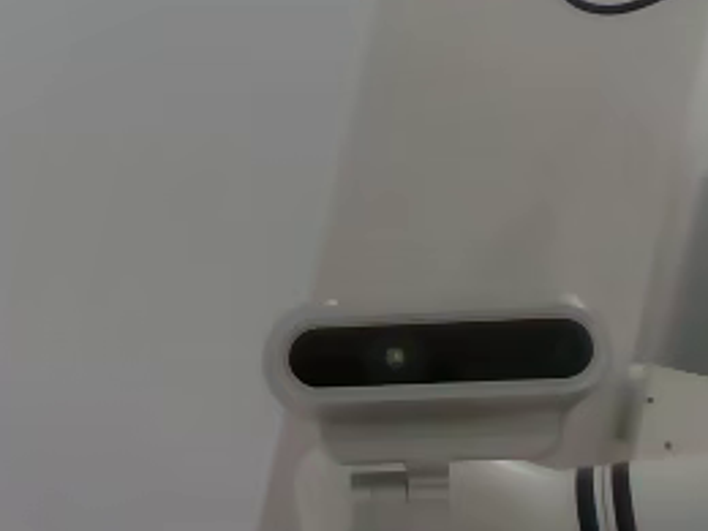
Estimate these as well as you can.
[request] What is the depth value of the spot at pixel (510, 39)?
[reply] 68.4 in
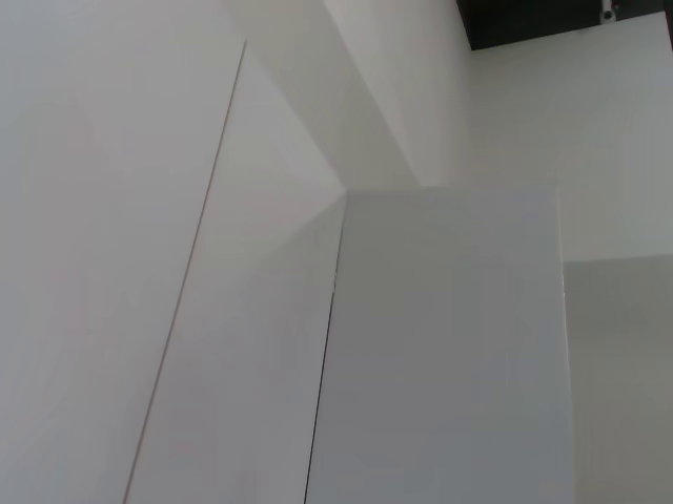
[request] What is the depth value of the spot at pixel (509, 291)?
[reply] 40.7 in
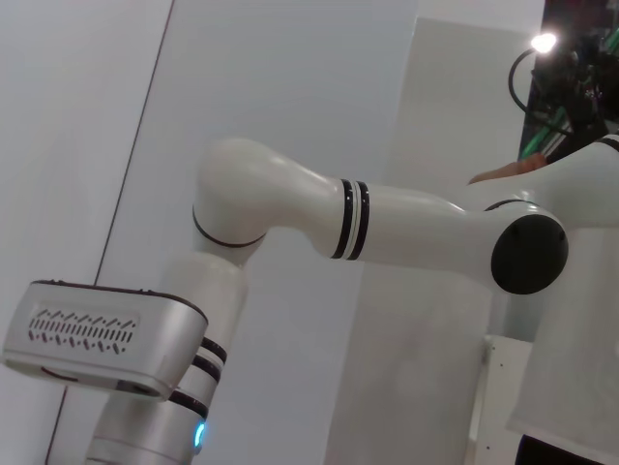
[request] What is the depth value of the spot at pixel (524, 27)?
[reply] 78.8 in
